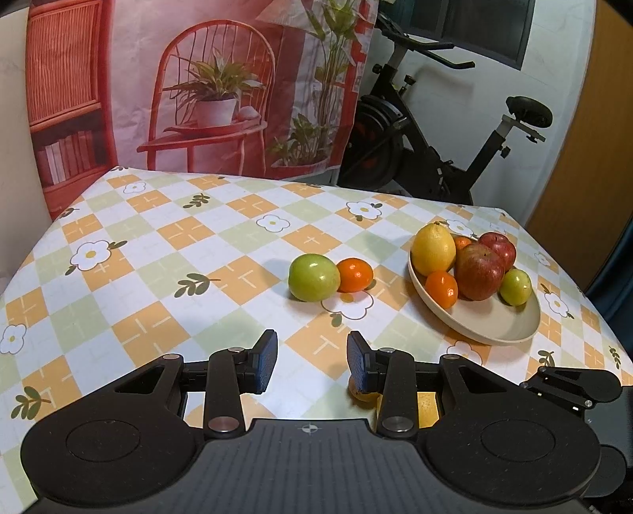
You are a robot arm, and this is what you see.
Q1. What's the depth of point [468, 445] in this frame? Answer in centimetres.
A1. It's 4.7 centimetres away.

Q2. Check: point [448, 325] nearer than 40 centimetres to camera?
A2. yes

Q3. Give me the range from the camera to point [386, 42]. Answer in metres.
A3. Around 1.077 metres.

